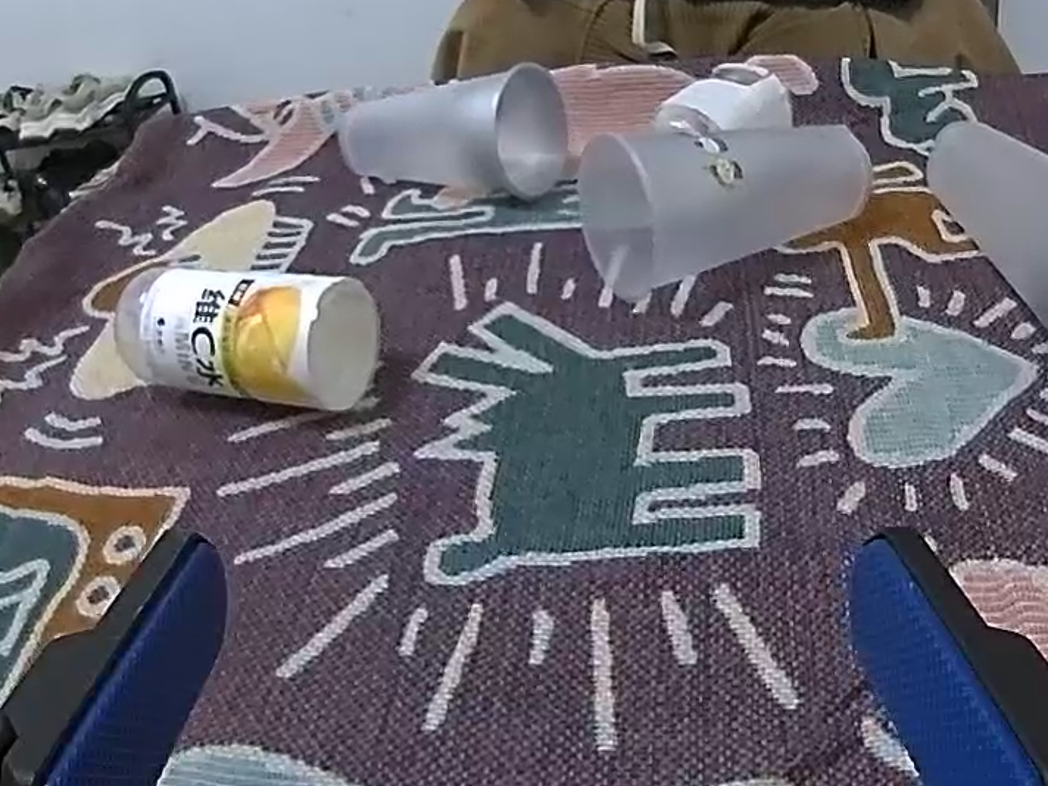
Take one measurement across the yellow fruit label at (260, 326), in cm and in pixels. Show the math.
Actual span ≈ 5.3 cm
Opposite edges: (259, 282), (263, 399)
Span in the image = √((263 - 259)² + (399 - 282)²) = 117 px
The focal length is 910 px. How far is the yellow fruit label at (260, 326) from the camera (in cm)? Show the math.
Depth = focal length · actual span / span in the image = 910 · 5.3 / 117 = 41.2 cm
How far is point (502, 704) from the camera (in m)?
0.279
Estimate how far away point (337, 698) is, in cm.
28.8
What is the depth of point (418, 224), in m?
0.577
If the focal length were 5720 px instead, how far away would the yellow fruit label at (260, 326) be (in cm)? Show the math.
Depth = focal length · actual span / span in the image = 5720 · 5.3 / 117 = 259.1 cm
